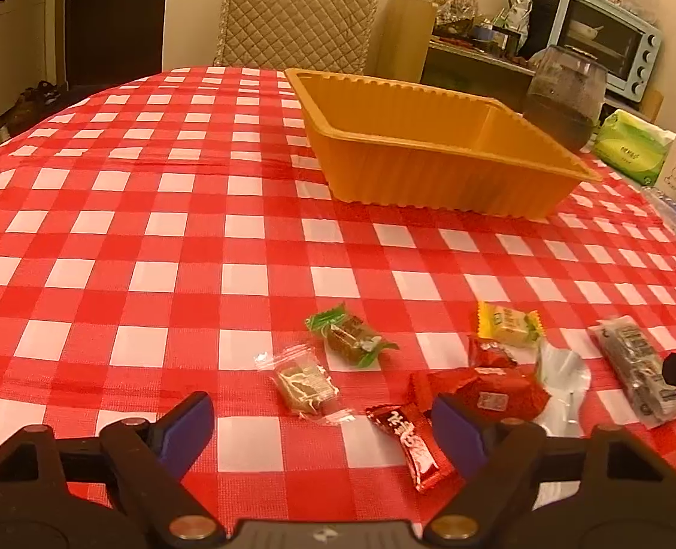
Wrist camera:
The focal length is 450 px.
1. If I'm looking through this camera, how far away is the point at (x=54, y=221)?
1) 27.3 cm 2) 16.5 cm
1
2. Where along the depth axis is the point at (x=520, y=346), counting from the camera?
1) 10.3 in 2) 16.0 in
1
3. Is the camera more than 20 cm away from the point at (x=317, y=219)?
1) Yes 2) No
1
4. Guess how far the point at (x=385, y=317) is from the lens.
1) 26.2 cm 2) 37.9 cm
1
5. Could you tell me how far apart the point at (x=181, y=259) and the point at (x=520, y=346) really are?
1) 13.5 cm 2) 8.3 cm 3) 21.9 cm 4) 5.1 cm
3
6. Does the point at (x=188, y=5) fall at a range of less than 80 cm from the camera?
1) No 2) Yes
1
